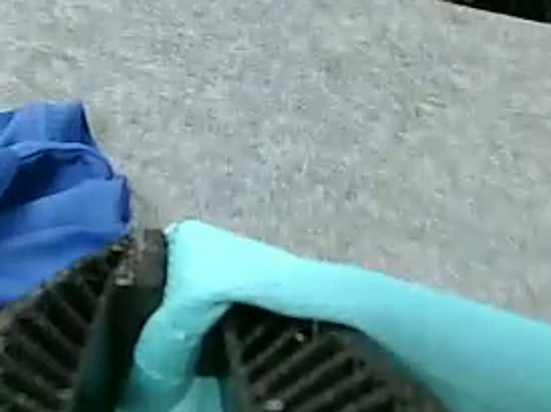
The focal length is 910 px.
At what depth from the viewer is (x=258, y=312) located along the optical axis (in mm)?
115

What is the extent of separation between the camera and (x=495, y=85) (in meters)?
0.469

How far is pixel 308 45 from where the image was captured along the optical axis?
1.545 feet

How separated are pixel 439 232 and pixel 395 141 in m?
0.052

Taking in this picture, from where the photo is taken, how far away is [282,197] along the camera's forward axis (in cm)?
41.4

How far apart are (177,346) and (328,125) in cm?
32.9

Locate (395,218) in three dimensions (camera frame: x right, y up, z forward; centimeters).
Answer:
(5.3, -0.5, 41.4)

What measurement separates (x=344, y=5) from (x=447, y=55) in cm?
6.1

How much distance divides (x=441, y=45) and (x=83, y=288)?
39.4 cm

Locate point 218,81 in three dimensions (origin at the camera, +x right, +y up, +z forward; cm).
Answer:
(-2.8, 6.2, 45.0)

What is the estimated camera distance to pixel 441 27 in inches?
19.30

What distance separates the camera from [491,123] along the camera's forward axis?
0.454 metres

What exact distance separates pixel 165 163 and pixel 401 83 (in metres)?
0.130

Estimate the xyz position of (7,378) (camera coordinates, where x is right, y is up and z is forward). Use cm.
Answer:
(-2.8, -1.8, 9.8)

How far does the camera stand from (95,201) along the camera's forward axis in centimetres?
33.5

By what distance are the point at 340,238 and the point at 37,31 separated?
18.7cm

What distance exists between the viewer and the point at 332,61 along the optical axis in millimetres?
466

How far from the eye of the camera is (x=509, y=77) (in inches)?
18.62
